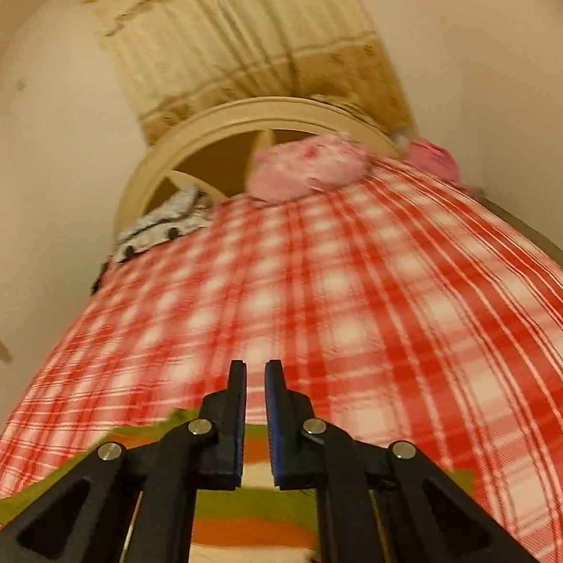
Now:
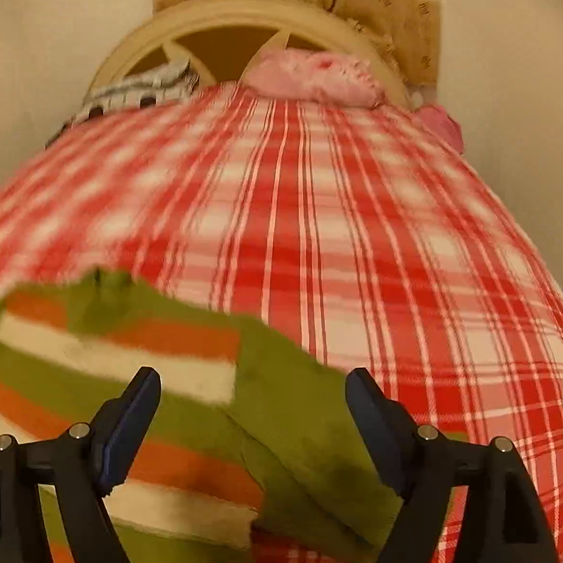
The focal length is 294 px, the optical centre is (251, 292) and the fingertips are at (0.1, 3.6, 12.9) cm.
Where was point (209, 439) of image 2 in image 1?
[277, 512]
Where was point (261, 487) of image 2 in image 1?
[316, 533]
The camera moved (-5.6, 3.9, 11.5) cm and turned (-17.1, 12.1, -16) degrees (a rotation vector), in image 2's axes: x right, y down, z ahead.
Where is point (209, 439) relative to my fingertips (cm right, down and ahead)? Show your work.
Match in image 1: (277, 512)
Lens distortion: too large to triangulate
Estimated depth ≈ 21.2 cm
Right of the camera ≈ -3.4 cm
Down from the camera ≈ 11.7 cm
From the fingertips = (right, down, depth) − fingertips = (-3.4, 11.7, 21.2) − (0.1, 3.6, 12.9) = (-3.5, 8.1, 8.3) cm
Between the fingers? no
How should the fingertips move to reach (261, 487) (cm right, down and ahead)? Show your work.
Match in image 1: (316, 533)
Lens distortion: too large to triangulate
Estimated depth ≈ 18.4 cm
Right of the camera ≈ 0.7 cm
Down from the camera ≈ 14.5 cm
From the fingertips = (right, down, depth) − fingertips = (0.7, 14.5, 18.4) − (0.1, 3.6, 12.9) = (0.6, 10.9, 5.5) cm
Between the fingers? no
